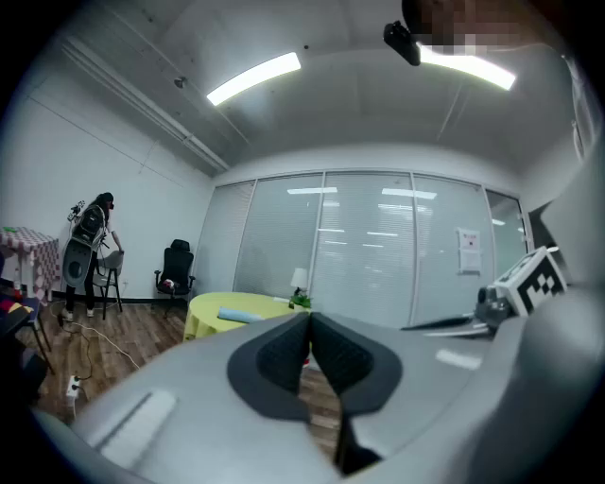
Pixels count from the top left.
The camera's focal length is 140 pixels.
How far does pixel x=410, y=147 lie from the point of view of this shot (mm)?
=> 1477 mm
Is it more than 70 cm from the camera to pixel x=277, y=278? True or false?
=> True
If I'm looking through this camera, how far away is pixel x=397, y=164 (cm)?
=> 149.5 cm
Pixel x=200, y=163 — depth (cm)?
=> 231.9 cm
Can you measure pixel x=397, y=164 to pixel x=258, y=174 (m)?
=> 2.056 m
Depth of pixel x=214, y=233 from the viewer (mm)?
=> 2204 mm
